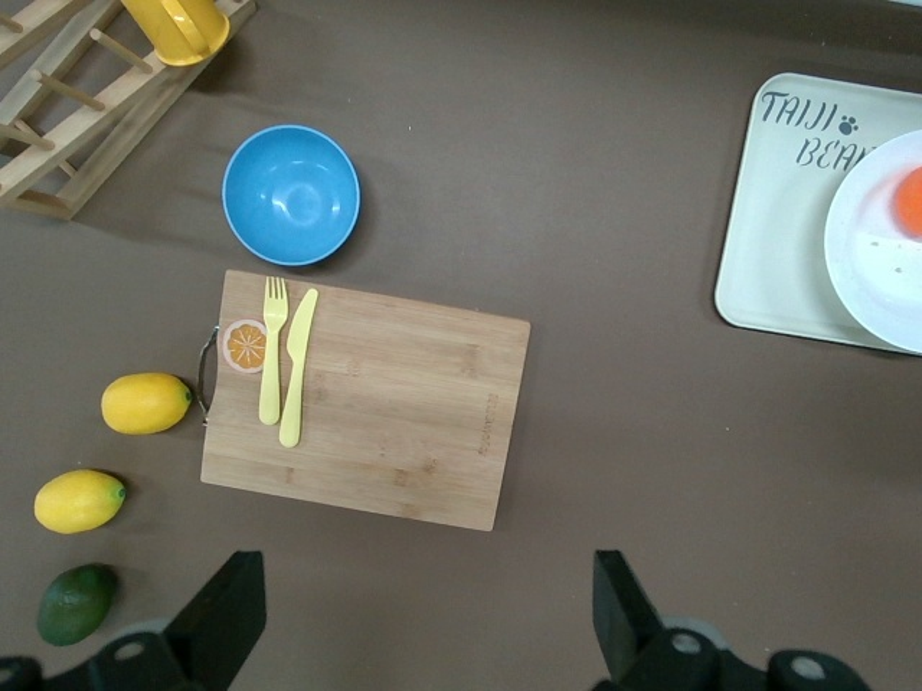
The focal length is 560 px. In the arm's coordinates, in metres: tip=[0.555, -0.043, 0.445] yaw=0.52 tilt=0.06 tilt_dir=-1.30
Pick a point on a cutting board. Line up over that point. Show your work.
Cutting board: at (411, 382)
Spot straight below the gripper: (462, 351)
Gap right in the picture ≈ -0.055 m
Gap up in the picture ≈ -0.032 m
Picture right, in the arm's axes = (cos(yaw), sin(yaw)) = (cos(0.52), sin(0.52)) = (0.868, 0.497)
Picture up, in the arm's axes = (-sin(yaw), cos(yaw)) = (-0.497, 0.868)
Move = gap right × picture right + gap up × picture up = -0.055 × (0.868, 0.497) + (-0.032) × (-0.497, 0.868) = (-0.032, -0.055) m
Target = tip + move = (0.555, -0.043) + (-0.032, -0.055) = (0.523, -0.098) m
Distance to move = √((-0.032)² + (-0.055)²) = 0.064 m
Lined up before moving (within 0.02 m)? 0.064 ≥ 0.02, so no
